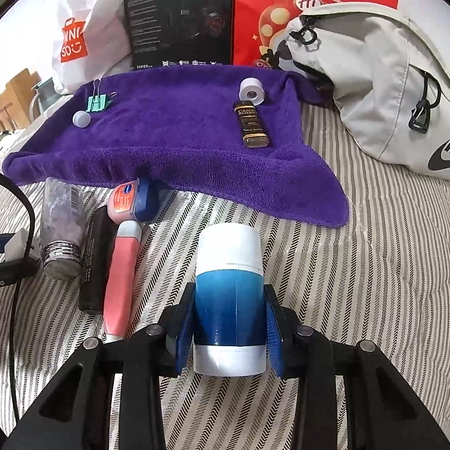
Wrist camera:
Q1. After rotating the photo 90 degrees clockwise, is the blue-and-white tube at column 230, row 308 lower or higher than the pink tube at column 118, row 294?
A1. lower

Q2. If this photo were flipped vertically, which side would the pink tube at column 118, row 294 be on, right or left?
A2. left

